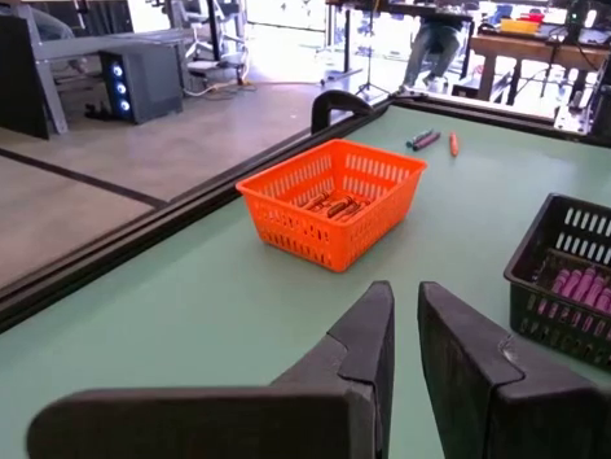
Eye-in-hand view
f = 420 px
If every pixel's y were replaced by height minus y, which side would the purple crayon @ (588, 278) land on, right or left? Right
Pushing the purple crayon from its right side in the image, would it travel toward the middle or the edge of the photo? The middle
